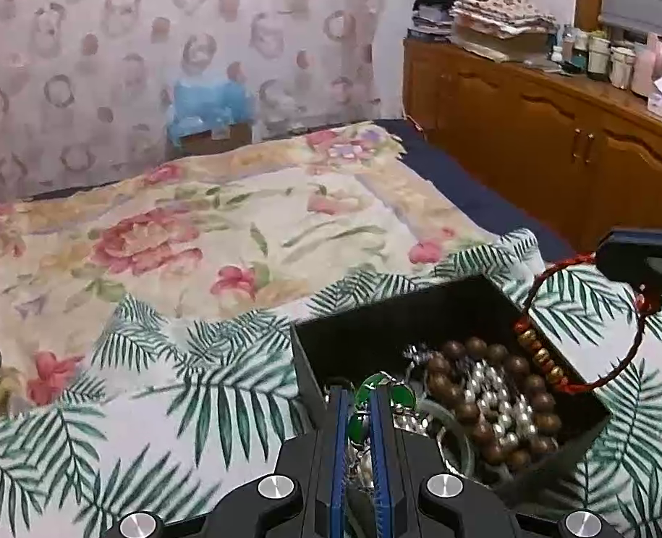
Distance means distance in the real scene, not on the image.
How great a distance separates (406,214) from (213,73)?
1283 millimetres

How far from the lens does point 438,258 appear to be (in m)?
0.853

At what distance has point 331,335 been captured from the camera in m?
0.248

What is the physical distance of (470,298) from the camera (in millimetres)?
272

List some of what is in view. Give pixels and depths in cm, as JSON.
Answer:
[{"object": "floral bedspread", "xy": [215, 231], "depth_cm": 98.2}, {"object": "black open box", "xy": [468, 309], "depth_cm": 27.6}, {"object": "wooden cabinet", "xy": [613, 151], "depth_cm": 113.7}]

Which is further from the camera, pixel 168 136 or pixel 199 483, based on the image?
pixel 168 136

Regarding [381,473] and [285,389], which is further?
[285,389]

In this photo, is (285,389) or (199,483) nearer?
(199,483)

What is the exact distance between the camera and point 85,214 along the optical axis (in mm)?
1079

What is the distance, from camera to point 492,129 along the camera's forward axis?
1.645 metres

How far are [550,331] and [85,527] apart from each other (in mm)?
339

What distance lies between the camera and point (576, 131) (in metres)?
1.253

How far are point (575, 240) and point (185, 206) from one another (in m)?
1.255

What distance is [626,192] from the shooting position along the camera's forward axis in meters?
1.133

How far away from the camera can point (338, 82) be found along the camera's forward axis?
1.977 m

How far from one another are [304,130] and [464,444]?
1940 mm

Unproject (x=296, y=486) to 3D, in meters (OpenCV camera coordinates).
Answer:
(-0.007, 0.042, 0.078)

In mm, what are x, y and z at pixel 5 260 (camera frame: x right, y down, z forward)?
(-811, -31, 891)
